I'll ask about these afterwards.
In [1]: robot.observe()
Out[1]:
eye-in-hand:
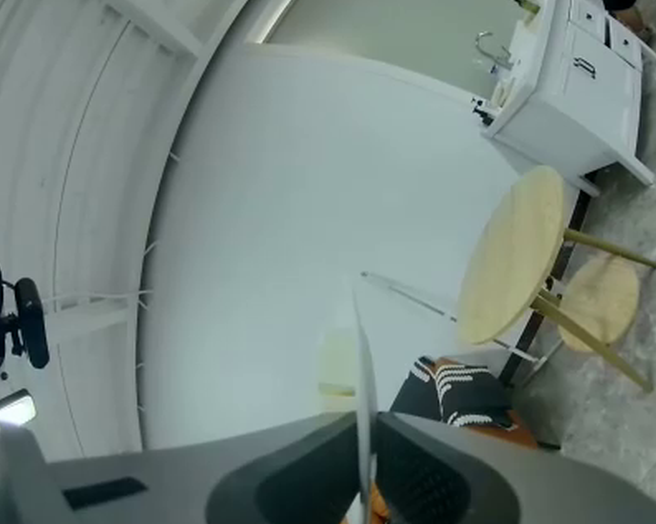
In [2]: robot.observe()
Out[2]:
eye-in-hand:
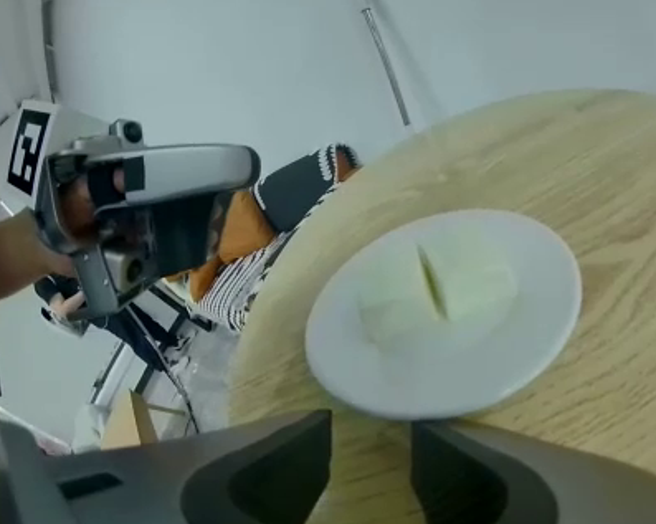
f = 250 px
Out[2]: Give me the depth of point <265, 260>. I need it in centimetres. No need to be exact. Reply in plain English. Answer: Maybe 100 centimeters.
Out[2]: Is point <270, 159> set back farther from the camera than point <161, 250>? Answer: Yes
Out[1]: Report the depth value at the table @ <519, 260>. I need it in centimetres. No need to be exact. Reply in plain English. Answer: Somewhere near 47 centimeters.
